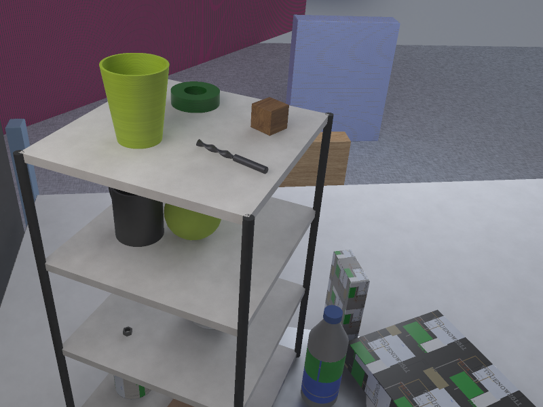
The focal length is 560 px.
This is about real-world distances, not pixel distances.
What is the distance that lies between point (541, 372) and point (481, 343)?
11.7 centimetres

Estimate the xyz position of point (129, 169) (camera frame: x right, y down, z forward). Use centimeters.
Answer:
(-15.9, -3.9, 62.5)

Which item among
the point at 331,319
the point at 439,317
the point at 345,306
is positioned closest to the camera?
the point at 331,319

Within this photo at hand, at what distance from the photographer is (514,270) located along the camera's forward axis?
1327 millimetres

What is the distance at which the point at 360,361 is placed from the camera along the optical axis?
99.3 cm

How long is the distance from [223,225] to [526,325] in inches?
29.03

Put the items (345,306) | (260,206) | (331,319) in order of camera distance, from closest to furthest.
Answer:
(260,206), (331,319), (345,306)

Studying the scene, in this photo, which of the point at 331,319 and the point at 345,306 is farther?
the point at 345,306

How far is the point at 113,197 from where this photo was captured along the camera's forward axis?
0.739 m

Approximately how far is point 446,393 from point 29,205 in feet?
2.367

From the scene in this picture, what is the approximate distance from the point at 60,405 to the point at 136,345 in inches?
8.94

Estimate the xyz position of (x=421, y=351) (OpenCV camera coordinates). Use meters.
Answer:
(0.275, 0.270, 1.015)

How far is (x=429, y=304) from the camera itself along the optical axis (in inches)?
47.59

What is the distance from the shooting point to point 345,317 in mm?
1028

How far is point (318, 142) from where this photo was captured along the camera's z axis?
2.384 m

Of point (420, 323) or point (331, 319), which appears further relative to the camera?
point (420, 323)

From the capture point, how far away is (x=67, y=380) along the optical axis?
851mm

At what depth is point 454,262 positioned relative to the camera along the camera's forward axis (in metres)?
1.337

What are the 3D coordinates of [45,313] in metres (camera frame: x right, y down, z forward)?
(-0.451, 0.220, 1.110)

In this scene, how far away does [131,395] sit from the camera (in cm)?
93.2

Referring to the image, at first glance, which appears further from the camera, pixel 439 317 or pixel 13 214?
pixel 13 214

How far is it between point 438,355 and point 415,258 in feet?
1.196

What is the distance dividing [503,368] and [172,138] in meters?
0.792
